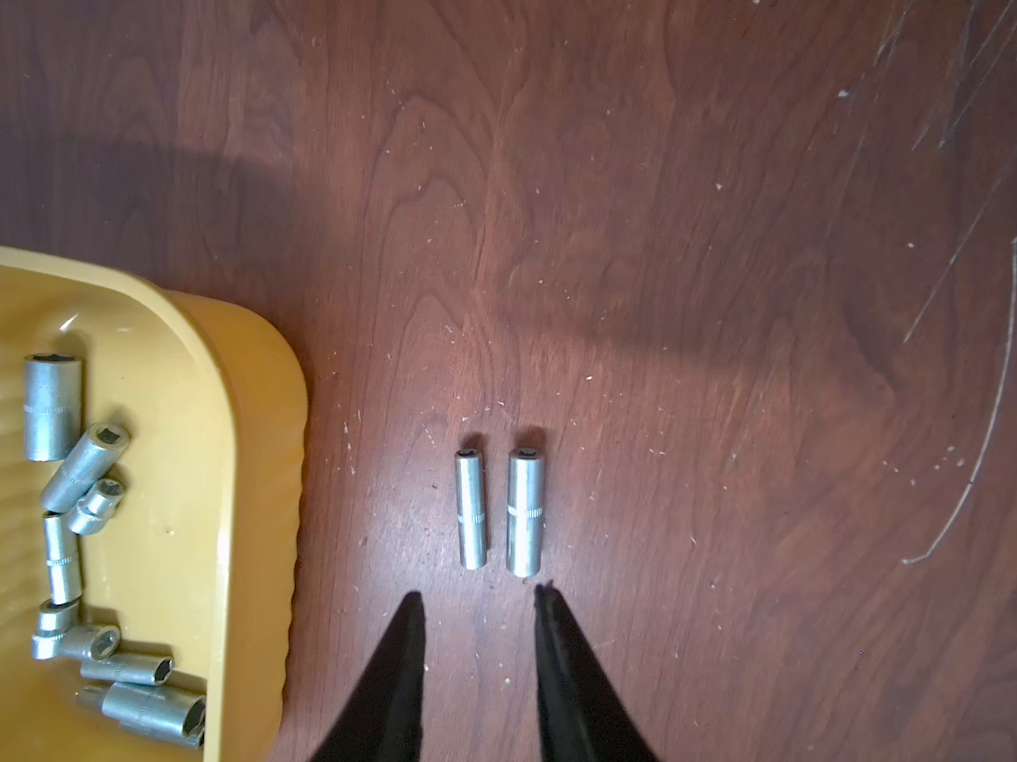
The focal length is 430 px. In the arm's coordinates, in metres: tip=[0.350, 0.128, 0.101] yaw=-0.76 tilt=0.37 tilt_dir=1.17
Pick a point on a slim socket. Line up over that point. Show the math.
Slim socket: at (470, 490)
Spot straight below the gripper: (519, 488)
Gap right in the picture ≈ -0.021 m
Gap up in the picture ≈ -0.004 m
Picture right, in the arm's axes = (cos(yaw), sin(yaw)) = (cos(-0.76), sin(-0.76)) = (0.725, -0.689)
Picture up, in the arm's axes = (-sin(yaw), cos(yaw)) = (0.689, 0.725)
Move = gap right × picture right + gap up × picture up = -0.021 × (0.725, -0.689) + (-0.004) × (0.689, 0.725) = (-0.018, 0.012) m
New position = tip + move = (0.350, 0.128) + (-0.018, 0.012) = (0.332, 0.140) m
Length of the move = √((-0.018)² + 0.012²) = 0.022 m
Lined up already (within 0.02 m)? 0.022 ≥ 0.02, so no
